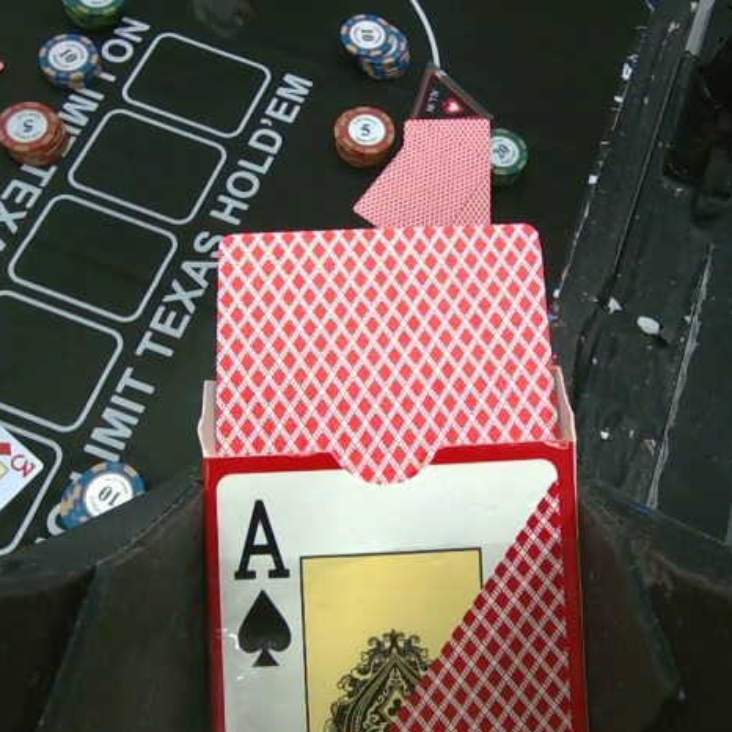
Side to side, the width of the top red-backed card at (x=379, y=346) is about 0.062 m.
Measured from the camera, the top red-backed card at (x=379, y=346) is 0.114 m away.
